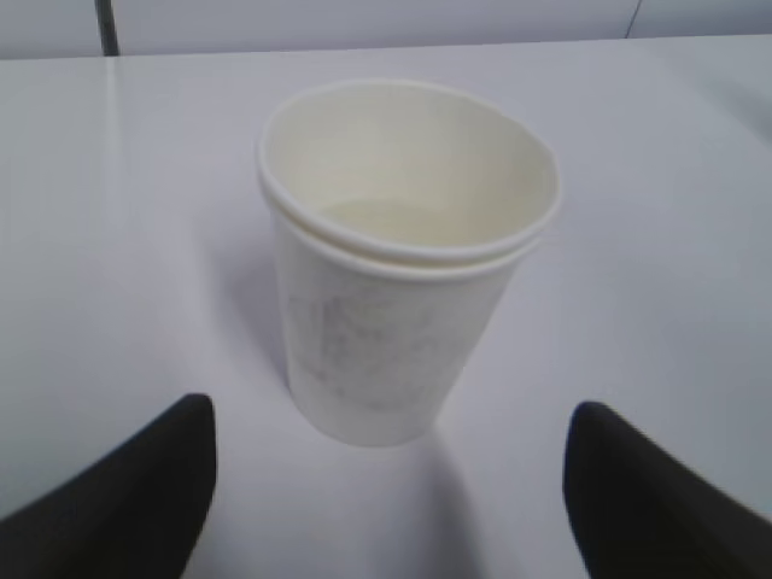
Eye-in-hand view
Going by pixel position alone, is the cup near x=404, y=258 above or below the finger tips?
above
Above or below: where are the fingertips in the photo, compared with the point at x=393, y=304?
below
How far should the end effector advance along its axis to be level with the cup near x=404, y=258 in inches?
0.3
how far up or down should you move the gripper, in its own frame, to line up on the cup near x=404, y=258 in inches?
up 1.3
